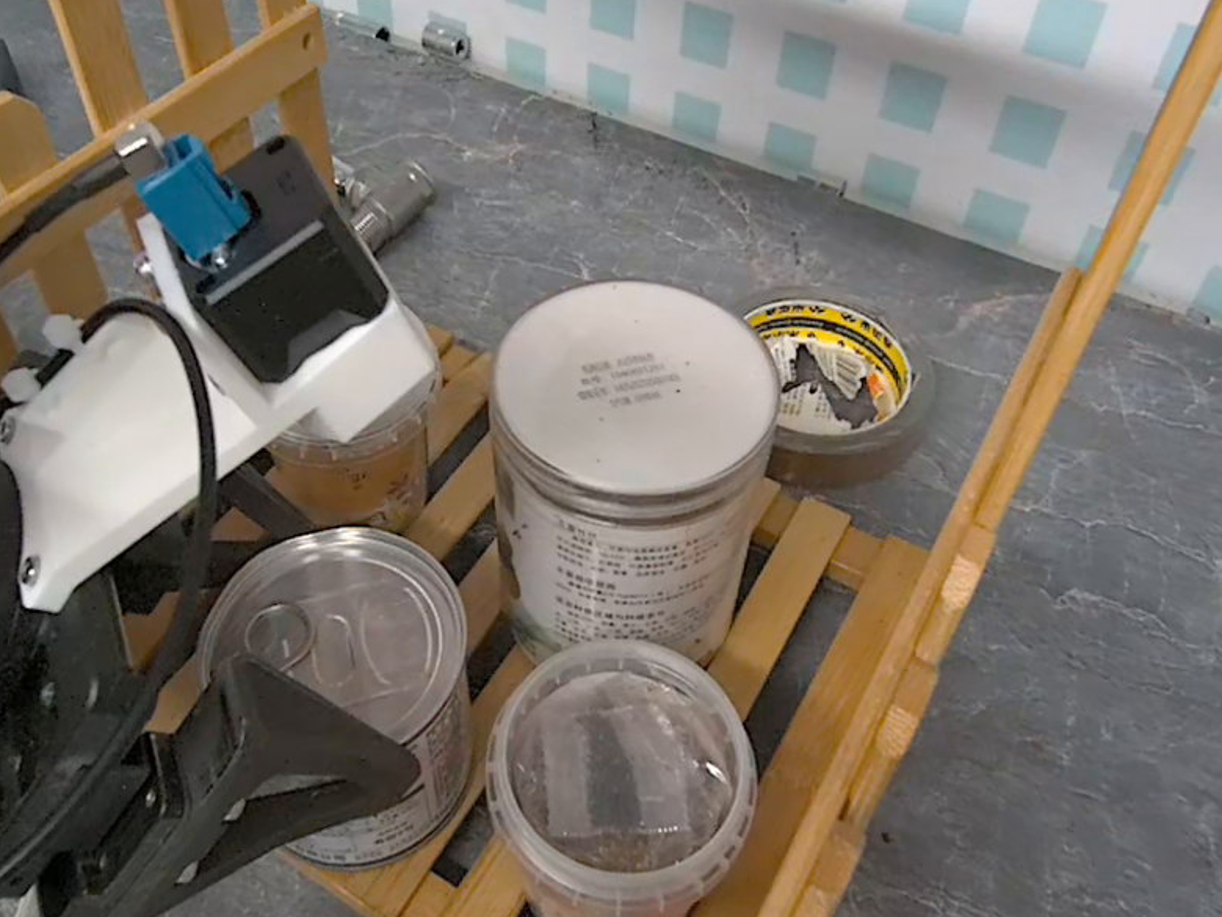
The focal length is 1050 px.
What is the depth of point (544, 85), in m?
0.685
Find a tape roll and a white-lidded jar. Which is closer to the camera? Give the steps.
Tape roll: pixel (859, 389), depth ≈ 47.0 cm
White-lidded jar: pixel (629, 389), depth ≈ 31.0 cm
Depths: 31.0 < 47.0
Answer: white-lidded jar
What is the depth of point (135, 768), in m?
0.217
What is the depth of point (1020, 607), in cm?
41.3
